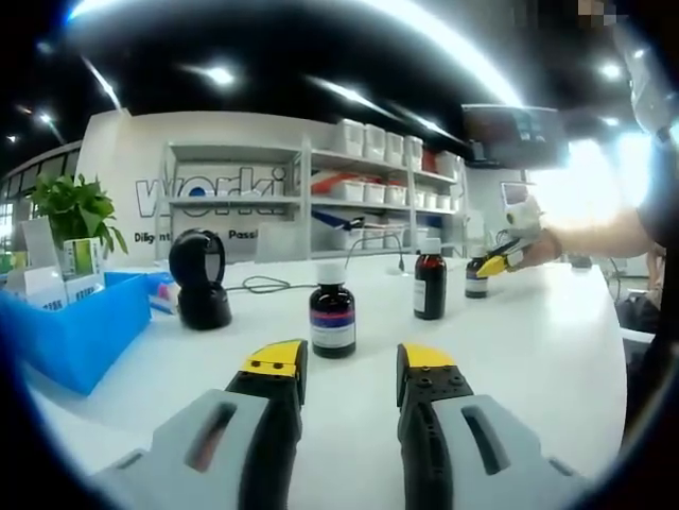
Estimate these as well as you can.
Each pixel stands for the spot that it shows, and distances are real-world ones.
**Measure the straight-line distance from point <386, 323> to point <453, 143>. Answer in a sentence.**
As the crow flies, point <386, 323> to point <453, 143> is 467.1 cm.

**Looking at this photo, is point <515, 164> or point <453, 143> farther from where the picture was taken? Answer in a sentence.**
Looking at point <515, 164> and point <453, 143>, the one further back is point <453, 143>.

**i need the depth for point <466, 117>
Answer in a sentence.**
Point <466, 117> appears at a camera distance of 91.2 cm.

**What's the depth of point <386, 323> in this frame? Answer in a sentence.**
From where the picture was taken, point <386, 323> is about 29.7 cm away.

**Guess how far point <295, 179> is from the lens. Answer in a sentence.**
Point <295, 179> appears at a camera distance of 239.9 cm.

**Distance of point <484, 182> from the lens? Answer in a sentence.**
The depth of point <484, 182> is 375.5 cm.

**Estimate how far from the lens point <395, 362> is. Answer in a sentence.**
Measured from the camera, point <395, 362> is 19.4 cm away.

